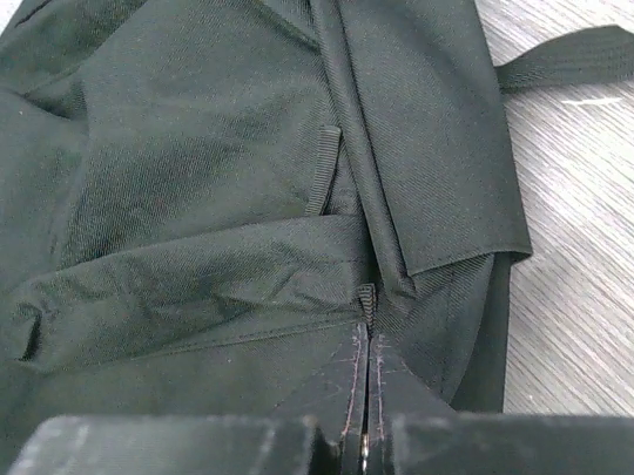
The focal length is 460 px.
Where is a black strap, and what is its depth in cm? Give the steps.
Position in the image: (599, 55)
Endpoints: (621, 28), (625, 78)
Span in the image = √((625 − 621)² + (78 − 28)²) = 50 px
True span ≈ 2.1 cm
Depth = focal length × true span ÷ span in the image = 460 × 2.1 ÷ 50 = 19.3 cm
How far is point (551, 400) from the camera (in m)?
0.213
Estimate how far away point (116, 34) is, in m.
0.259
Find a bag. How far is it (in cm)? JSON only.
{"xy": [241, 181], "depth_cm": 24.5}
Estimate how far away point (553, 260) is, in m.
0.219
